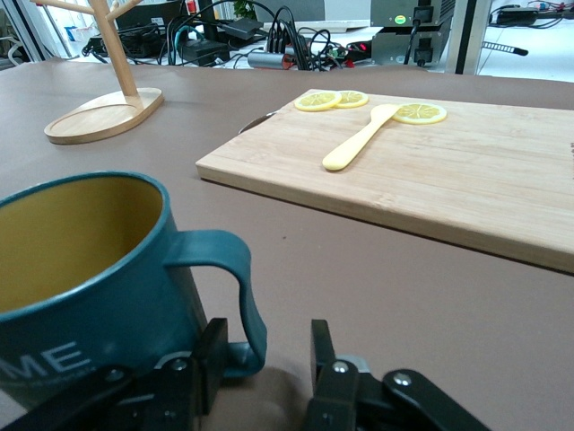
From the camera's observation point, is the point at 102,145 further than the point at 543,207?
Yes

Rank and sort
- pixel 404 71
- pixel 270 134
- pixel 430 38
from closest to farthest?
pixel 270 134 → pixel 404 71 → pixel 430 38

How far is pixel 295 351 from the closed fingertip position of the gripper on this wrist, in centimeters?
2.1

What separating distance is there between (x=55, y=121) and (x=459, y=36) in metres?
0.58

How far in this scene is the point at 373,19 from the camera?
2.055 ft

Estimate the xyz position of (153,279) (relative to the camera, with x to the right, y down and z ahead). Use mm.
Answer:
(-41, 18, 105)

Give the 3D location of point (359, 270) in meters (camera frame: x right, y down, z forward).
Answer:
(0.044, 0.033, 0.222)

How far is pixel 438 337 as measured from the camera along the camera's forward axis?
0.586ft

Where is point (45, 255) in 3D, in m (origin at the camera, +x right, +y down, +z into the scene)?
(-0.104, 0.015, 0.147)

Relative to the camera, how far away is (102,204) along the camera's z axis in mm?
151

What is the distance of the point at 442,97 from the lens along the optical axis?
0.42 metres

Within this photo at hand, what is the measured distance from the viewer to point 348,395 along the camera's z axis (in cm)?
9.8

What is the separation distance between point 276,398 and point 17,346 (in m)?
0.11

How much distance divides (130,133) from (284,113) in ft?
0.71

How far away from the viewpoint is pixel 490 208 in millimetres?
236

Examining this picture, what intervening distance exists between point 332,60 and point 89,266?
2.106ft

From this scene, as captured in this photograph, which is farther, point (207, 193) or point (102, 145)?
point (102, 145)

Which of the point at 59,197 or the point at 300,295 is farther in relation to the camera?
the point at 300,295

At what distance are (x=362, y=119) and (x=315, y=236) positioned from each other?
0.614ft

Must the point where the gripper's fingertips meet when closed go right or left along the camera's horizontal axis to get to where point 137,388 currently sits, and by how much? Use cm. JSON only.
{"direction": "left", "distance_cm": 3.8}

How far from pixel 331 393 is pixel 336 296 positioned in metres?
0.11

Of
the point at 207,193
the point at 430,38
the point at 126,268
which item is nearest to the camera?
the point at 126,268

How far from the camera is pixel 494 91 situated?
1.371 ft

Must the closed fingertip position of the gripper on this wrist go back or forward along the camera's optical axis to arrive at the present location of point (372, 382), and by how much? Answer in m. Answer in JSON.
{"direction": "back", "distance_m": 0.048}

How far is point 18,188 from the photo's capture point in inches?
14.46

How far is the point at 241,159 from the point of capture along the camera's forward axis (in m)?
0.33

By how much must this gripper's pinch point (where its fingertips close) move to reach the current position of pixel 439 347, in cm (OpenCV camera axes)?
(8.6, 0.2, 0.9)
